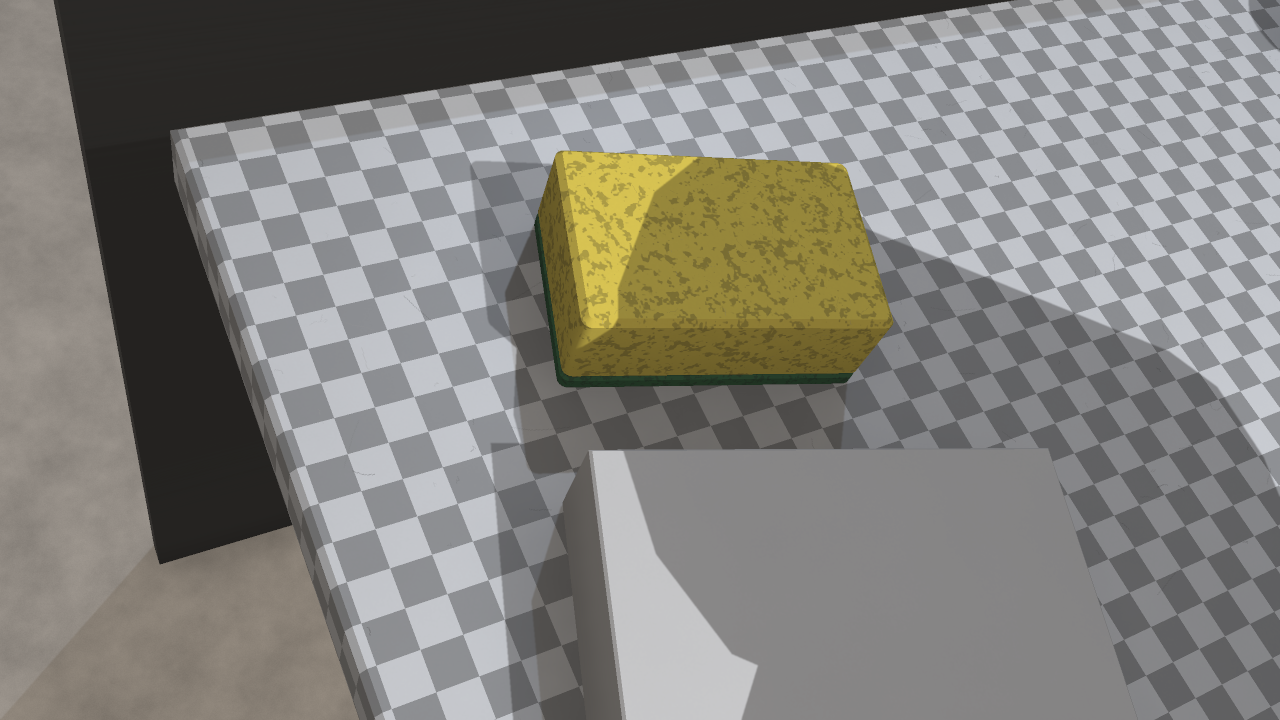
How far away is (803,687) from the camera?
1.014 ft

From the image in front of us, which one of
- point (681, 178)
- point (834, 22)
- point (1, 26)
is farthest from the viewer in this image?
point (1, 26)

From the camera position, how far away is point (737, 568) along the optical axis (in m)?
0.322

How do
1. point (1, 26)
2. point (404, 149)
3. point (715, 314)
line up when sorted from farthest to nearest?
point (1, 26)
point (404, 149)
point (715, 314)

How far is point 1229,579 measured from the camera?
40.8 centimetres

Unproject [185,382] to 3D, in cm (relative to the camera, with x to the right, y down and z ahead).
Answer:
(-32.3, 1.6, 86.6)

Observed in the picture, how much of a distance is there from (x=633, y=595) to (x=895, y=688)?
2.86 inches

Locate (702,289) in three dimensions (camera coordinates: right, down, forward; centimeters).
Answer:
(1.9, -2.1, 36.4)

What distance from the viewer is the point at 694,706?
29.9cm

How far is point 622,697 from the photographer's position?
296 millimetres

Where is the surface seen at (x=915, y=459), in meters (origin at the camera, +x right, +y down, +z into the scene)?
(0.080, 0.029, 0.355)

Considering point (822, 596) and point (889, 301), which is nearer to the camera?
point (822, 596)

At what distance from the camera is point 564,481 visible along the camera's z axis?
362 mm

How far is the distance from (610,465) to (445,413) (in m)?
0.063

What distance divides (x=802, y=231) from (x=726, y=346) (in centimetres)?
4.7

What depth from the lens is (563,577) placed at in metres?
0.347

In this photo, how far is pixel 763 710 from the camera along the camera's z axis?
0.995ft

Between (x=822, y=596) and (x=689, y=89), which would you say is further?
(x=689, y=89)

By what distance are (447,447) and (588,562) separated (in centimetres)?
6.0

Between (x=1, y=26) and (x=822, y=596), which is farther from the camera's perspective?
(x=1, y=26)

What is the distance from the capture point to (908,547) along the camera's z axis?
339 mm

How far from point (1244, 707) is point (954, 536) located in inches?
4.87

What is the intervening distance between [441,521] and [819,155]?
20.9 centimetres
